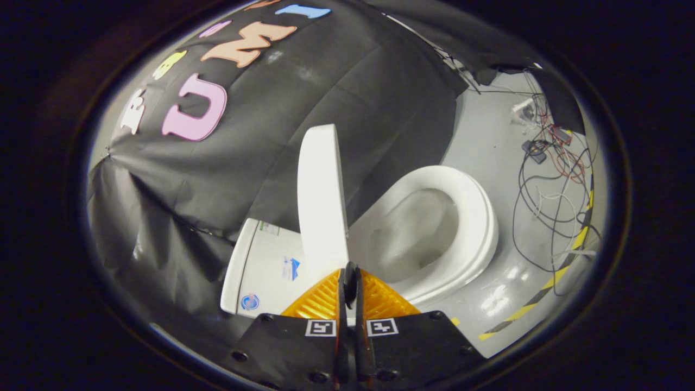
<question>Please identify which of the toilet tank at (260, 266) and the point at (410, 237) is nearest the camera. Tell me briefly.</question>
<answer>Should be the toilet tank at (260, 266).</answer>
<question>What's the depth of the point at (370, 135) in this frame? No need to be exact. Answer in a sentence.</question>
<answer>That's 655 mm.</answer>
<question>How far away does the point at (376, 154) sit from the point where this was shot? No need to be exact. Tell me briefly.</question>
<answer>Somewhere near 704 mm.</answer>
<question>Work out how far the toilet tank at (260, 266) is from the point at (343, 127). No need to be exact. Answer in a sentence.</question>
<answer>I'd say 589 mm.</answer>
